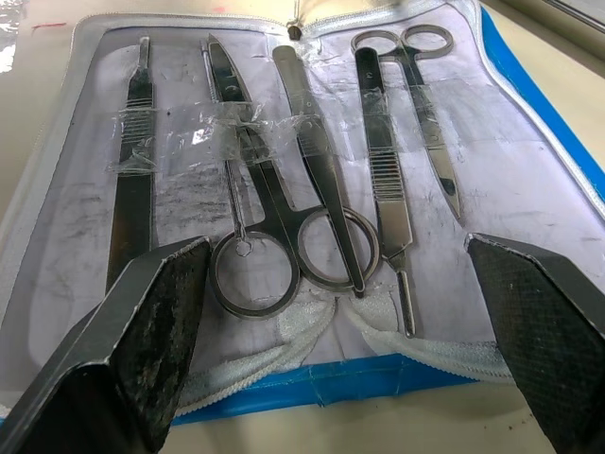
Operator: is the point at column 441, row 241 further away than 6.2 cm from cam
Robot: Yes
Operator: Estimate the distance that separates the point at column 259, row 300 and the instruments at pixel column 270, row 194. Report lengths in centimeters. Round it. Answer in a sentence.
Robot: The distance from the point at column 259, row 300 to the instruments at pixel column 270, row 194 is 3 cm.
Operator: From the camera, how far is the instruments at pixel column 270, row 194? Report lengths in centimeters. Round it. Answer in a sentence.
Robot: From the viewpoint of this photo, the instruments at pixel column 270, row 194 are 11 cm away.
